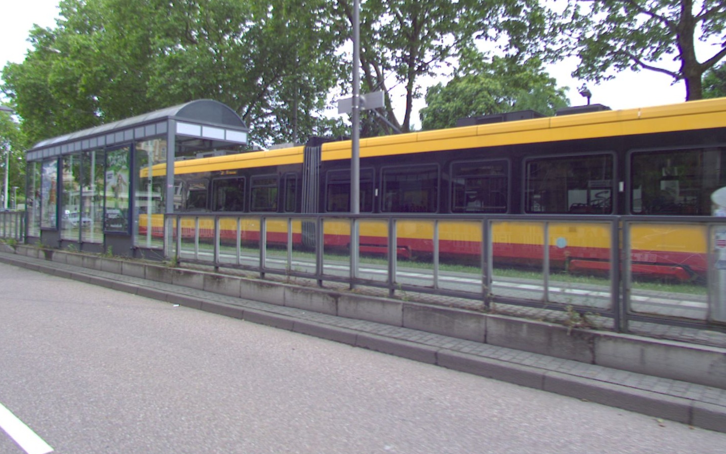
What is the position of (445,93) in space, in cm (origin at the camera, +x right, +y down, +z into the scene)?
(814, -1285, 4918)

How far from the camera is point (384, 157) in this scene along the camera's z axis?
13125mm

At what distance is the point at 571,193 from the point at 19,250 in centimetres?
1515

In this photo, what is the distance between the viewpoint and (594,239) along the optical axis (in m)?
9.86

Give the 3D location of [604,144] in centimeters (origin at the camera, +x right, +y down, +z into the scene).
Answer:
(465, -155, 967)

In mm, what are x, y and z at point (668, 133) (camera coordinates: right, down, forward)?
(5470, -1635, 8978)

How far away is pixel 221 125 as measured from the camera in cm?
1013

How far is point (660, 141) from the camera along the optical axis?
9114 millimetres

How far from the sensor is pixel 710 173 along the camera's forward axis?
8.68 m

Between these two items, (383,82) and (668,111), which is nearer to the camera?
(383,82)

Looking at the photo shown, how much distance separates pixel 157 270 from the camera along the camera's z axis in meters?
9.14

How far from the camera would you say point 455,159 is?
11779 millimetres

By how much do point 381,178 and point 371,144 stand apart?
979mm

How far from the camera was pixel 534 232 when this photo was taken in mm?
10606

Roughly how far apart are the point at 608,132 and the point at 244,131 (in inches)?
288

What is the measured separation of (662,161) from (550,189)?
244 centimetres

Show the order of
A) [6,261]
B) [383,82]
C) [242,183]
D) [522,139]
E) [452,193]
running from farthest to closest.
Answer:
[242,183]
[6,261]
[452,193]
[522,139]
[383,82]

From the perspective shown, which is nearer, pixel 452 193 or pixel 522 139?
pixel 522 139

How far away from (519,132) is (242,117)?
5.95 metres

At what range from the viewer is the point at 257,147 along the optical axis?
58.6ft

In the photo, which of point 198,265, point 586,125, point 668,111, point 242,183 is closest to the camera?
point 198,265

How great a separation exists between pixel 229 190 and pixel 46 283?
38.6ft

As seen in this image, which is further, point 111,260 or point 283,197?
point 283,197
